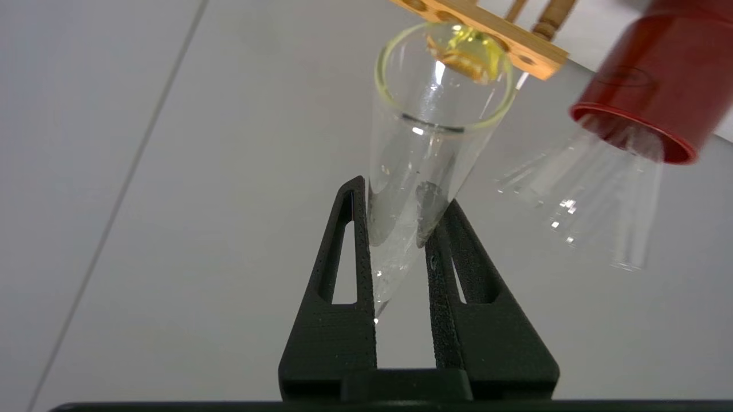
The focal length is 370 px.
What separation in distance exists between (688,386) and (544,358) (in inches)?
20.64

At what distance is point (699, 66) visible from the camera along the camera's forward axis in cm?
21.0

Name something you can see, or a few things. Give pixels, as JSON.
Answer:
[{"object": "clear tube", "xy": [424, 143]}]

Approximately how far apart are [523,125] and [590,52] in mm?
94

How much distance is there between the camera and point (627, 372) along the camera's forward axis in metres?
0.43

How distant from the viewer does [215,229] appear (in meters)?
0.50

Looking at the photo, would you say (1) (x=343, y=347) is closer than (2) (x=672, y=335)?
Yes

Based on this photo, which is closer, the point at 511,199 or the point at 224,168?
the point at 511,199

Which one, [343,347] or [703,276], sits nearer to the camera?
[343,347]

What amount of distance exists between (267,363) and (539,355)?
51.0 centimetres

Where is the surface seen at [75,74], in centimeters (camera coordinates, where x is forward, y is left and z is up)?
(50.2, 39.5, 17.6)

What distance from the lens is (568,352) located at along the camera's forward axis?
0.44m

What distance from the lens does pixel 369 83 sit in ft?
1.47

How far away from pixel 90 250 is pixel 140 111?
218 mm

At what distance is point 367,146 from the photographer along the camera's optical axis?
45.5cm

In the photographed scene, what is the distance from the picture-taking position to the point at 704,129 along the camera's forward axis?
8.47 inches

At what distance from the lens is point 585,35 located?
342mm

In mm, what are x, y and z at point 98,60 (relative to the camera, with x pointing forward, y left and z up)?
(494, 358, 193)
